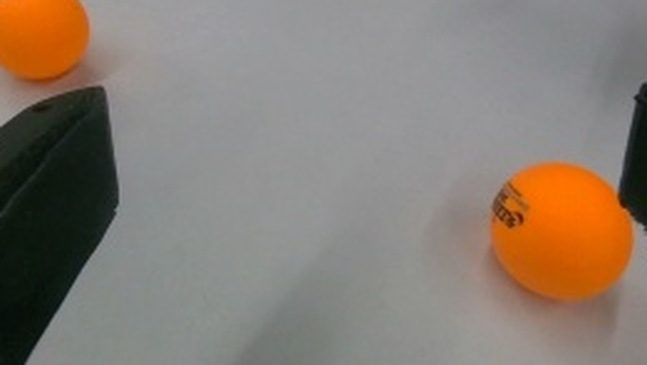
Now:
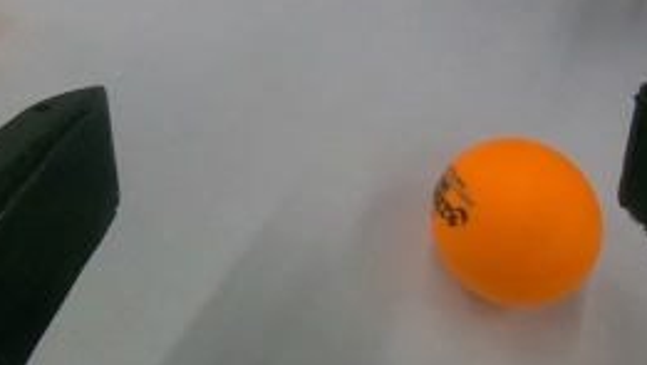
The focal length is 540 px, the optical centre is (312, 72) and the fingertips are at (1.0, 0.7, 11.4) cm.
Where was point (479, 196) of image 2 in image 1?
[533, 202]
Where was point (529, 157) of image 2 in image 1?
[573, 176]
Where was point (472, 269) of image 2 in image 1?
[525, 263]
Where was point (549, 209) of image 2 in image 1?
[589, 215]
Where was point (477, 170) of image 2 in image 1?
[531, 183]
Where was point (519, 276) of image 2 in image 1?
[565, 269]
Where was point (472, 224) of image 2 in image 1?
[527, 225]
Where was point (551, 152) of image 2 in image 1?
[591, 174]
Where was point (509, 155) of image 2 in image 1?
[557, 173]
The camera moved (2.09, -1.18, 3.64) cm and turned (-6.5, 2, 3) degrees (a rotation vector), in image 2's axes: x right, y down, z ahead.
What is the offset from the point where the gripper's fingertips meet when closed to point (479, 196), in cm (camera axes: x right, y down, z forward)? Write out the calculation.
Same point in image 1: (533, 202)
Lens distortion: small
With the camera's turn undone = (533, 202) rotated by (6.5, -2, -3) degrees = (512, 127)
Shift in y = 127 - 196 = -69 px
Pixels from centre = 127 - 72 = 55 px
Depth = (focal length · move down - pixels from centre · move ahead) / shift = (540 · (-1.18) - 55 · 3.64) / (-69) = (-637.2 - 200.2) / (-69) = -837.4 / (-69) = 12.1 cm
Right of the camera = (x - centre x) · depth / focal length = (479 - 312) · 12.1 / 540 = 3.7 cm
Down from the camera = (y - centre y) · depth / focal length = (196 - 72) · 12.1 / 540 = 2.8 cm
Offset = (right, down, depth) - fingertips = (3.7, 2.8, 12.1) - (1.0, 0.7, 11.4) = (2.7, 2.1, 0.7) cm
Between the fingers? no
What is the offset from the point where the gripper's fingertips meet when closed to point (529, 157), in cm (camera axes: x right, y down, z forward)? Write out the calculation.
Same point in image 1: (573, 176)
Lens distortion: small
With the camera's turn undone = (573, 176) rotated by (6.5, -2, -3) degrees = (550, 100)
Shift in y = 100 - 157 = -57 px
Pixels from centre = 100 - 72 = 28 px
Depth = (focal length · move down - pixels from centre · move ahead) / shift = (540 · (-1.18) - 28 · 3.64) / (-57) = (-637.2 - 101.92) / (-57) = -739.12 / (-57) = 13.0 cm
Right of the camera = (x - centre x) · depth / focal length = (529 - 312) · 13.0 / 540 = 5.2 cm
Down from the camera = (y - centre y) · depth / focal length = (157 - 72) · 13.0 / 540 = 2.0 cm
Offset = (right, down, depth) - fingertips = (5.2, 2.0, 13.0) - (1.0, 0.7, 11.4) = (4.2, 1.3, 1.6) cm
Between the fingers? maybe
